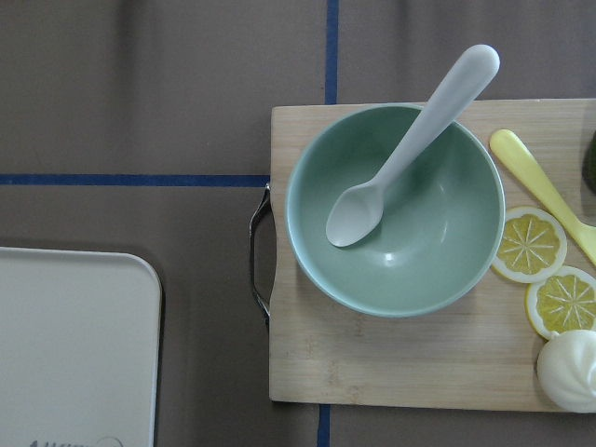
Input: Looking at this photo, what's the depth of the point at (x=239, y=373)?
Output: It's about 36.3 centimeters away.
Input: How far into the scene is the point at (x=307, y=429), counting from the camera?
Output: Maybe 35.5 centimeters.
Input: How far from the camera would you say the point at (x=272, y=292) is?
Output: I'd estimate 35.1 centimeters.
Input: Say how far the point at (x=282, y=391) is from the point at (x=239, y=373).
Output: 4.2 centimeters
